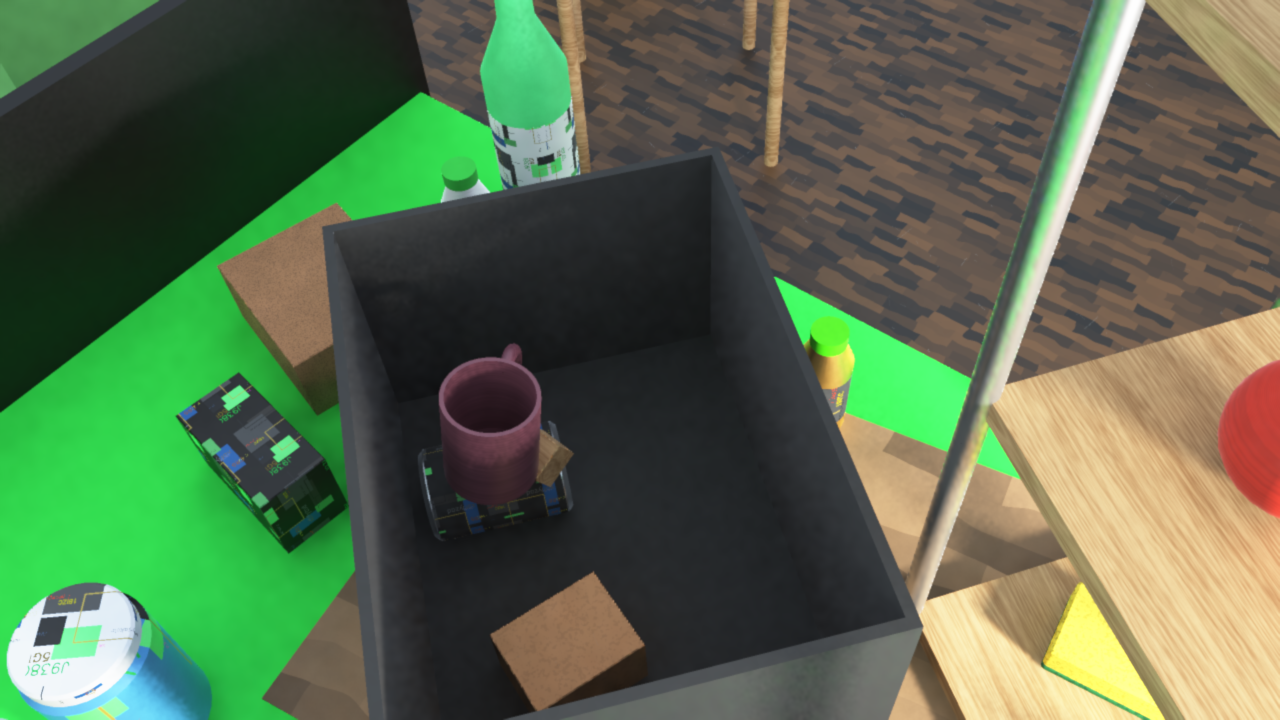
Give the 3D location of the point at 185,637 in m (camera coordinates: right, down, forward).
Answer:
(-0.351, 0.214, 0.862)

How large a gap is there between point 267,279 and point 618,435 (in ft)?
1.12

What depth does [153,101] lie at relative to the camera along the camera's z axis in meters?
0.97

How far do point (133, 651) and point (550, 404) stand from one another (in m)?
0.39

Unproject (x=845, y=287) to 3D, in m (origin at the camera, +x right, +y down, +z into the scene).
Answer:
(0.380, -0.134, 2.061)

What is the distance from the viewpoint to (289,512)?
2.858 ft

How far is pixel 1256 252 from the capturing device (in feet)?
6.78

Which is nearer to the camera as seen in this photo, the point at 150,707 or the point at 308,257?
the point at 150,707

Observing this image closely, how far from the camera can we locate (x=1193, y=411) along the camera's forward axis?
23.54 inches

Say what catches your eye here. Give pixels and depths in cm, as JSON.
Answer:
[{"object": "mug", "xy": [491, 409], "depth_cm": 80.9}]

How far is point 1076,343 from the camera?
1959 mm

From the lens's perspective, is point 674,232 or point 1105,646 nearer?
point 1105,646

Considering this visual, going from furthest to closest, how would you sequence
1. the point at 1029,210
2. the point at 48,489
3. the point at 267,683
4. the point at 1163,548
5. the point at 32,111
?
1. the point at 48,489
2. the point at 32,111
3. the point at 267,683
4. the point at 1163,548
5. the point at 1029,210

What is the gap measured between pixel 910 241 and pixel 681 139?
0.53m

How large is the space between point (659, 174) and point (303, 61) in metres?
0.45

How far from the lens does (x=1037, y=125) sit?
2.30 m

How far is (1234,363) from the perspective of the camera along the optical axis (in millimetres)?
616

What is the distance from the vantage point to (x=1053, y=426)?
0.60m
